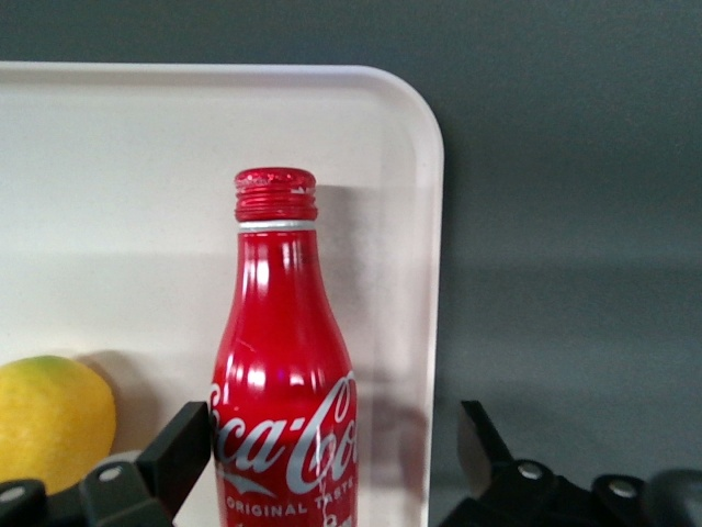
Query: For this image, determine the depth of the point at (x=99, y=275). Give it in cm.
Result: Roughly 18.4 centimeters from the viewpoint.
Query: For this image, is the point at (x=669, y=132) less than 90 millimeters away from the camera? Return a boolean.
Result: false
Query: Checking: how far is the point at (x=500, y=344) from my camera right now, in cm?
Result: Roughly 18.1 centimeters from the viewpoint.
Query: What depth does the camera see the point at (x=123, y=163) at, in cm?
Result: Around 18.0 centimeters.
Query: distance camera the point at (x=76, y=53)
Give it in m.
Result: Estimated at 0.178 meters.
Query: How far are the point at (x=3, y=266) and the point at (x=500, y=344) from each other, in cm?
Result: Straight line: 22.0 centimeters.
